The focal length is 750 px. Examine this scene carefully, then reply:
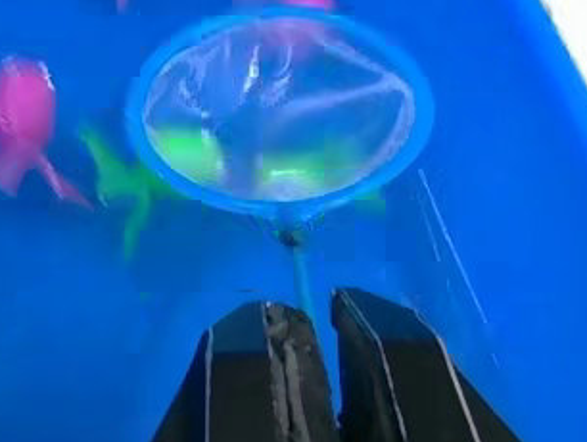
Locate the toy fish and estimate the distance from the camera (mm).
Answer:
(12,108), 171 mm

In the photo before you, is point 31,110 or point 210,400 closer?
point 210,400

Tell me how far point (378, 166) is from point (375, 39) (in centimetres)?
3.5

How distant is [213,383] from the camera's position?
0.07 metres

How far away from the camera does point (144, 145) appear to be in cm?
16.8

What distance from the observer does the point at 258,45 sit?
186 mm

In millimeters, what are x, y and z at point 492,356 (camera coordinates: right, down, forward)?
(51, 35, 194)

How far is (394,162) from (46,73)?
8.7cm

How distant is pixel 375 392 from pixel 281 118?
0.387ft

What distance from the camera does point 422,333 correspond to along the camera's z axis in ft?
0.26

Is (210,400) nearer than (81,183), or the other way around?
(210,400)

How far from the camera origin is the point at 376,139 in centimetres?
17.2

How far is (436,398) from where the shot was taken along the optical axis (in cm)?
6.8

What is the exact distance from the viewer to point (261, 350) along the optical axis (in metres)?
0.07

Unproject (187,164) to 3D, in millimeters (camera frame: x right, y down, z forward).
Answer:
(-24, -13, 169)

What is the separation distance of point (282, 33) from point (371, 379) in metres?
0.13

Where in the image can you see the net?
(279,116)

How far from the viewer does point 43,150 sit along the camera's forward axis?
17.4cm
